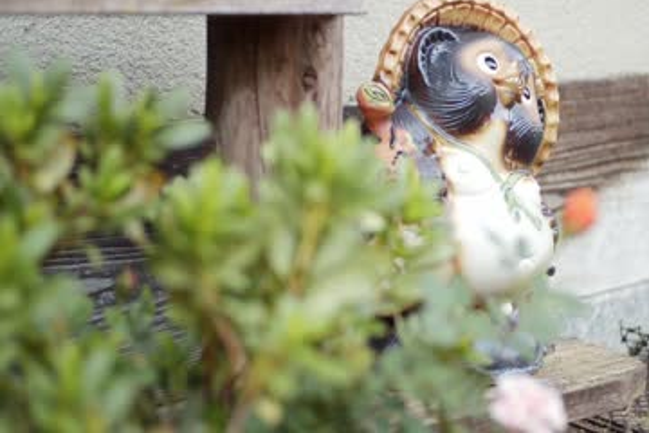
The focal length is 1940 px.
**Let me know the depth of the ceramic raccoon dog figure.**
roughly 2.8 m

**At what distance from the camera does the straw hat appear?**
roughly 2.8 m

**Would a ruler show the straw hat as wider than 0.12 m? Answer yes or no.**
yes

